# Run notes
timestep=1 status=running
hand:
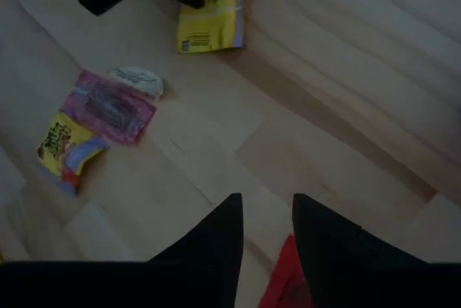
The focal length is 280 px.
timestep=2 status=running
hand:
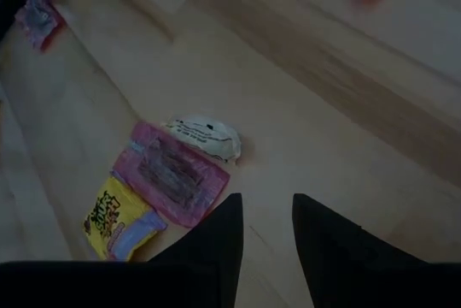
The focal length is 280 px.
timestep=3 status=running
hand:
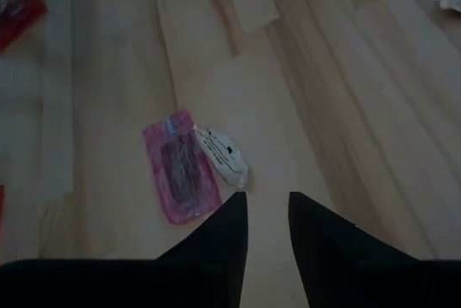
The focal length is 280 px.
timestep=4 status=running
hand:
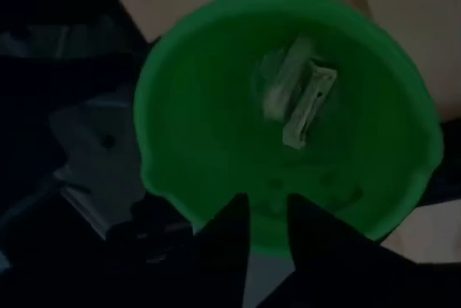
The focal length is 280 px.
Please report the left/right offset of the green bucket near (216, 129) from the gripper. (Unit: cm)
Compared with the fingertips, the green bucket near (216, 129) sits off to the side by 3.4cm left.
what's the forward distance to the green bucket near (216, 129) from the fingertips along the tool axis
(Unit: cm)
The fingertips would draw even with the green bucket near (216, 129) after a forward move of 13.1cm.
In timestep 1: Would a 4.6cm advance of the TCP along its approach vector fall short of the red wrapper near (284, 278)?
yes
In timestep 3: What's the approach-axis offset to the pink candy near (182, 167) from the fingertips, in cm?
Along the tool axis, the pink candy near (182, 167) sits beyond the tool tip by 15.0cm.
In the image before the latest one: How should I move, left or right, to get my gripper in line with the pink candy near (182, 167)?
With the gripper as reference, the pink candy near (182, 167) sits to the left.
